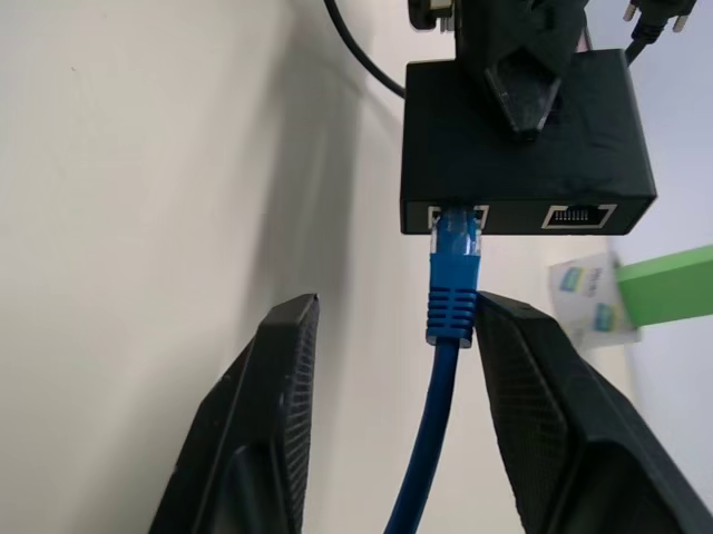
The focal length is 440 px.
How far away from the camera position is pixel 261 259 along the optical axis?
0.553 feet

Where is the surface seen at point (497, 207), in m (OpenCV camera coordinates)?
(0.038, -0.015, 0.114)

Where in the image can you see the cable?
(437, 445)

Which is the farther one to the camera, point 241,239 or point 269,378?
point 241,239

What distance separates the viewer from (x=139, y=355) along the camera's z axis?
12.0 centimetres

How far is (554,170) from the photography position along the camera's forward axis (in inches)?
4.43

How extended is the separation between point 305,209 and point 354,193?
43 millimetres

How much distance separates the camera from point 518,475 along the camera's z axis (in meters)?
0.074

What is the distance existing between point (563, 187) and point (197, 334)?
113 millimetres

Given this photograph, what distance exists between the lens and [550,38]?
11.9 cm

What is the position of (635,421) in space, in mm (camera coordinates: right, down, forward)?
(40, 22, 61)

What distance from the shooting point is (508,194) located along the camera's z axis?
11.1 cm

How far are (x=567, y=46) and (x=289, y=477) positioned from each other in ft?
0.415

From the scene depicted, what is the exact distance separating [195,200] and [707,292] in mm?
476

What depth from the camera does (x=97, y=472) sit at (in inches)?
4.09

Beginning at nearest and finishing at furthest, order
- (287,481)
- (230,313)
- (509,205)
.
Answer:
(287,481) < (509,205) < (230,313)

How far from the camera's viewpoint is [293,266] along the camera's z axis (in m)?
0.181

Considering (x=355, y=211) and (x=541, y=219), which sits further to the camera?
(x=355, y=211)
